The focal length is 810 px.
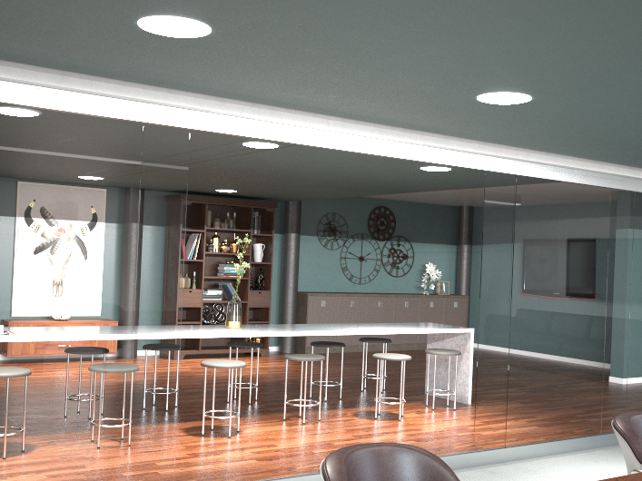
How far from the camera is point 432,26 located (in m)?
2.61

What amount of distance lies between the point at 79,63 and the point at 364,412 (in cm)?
422

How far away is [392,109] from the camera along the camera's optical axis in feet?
13.2

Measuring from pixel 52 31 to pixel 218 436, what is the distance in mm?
3472

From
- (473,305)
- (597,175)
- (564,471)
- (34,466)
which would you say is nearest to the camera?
(34,466)

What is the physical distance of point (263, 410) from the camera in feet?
21.8

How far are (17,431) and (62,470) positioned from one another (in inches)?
10.9

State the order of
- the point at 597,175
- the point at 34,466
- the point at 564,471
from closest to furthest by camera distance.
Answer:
the point at 34,466 < the point at 564,471 < the point at 597,175

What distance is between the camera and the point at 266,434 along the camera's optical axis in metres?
5.76

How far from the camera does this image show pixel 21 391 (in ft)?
11.7

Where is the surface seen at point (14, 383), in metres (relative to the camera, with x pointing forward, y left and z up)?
(3.54, 1.33, -0.62)

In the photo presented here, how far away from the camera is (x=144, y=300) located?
12.7ft

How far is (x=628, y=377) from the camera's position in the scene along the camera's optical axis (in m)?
5.91

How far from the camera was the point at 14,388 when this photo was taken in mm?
3541

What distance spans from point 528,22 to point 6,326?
2482 mm

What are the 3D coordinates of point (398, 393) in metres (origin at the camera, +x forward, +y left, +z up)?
(7.80, -0.75, -1.49)

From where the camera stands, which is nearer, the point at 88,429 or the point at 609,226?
the point at 88,429

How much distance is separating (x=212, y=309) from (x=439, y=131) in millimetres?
6333

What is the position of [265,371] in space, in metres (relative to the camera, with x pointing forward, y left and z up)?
(8.96, 0.62, -1.46)

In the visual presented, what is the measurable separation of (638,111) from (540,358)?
2140 mm

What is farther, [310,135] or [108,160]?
[310,135]

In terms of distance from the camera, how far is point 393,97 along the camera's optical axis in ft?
12.3

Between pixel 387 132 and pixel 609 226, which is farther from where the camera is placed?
pixel 609 226
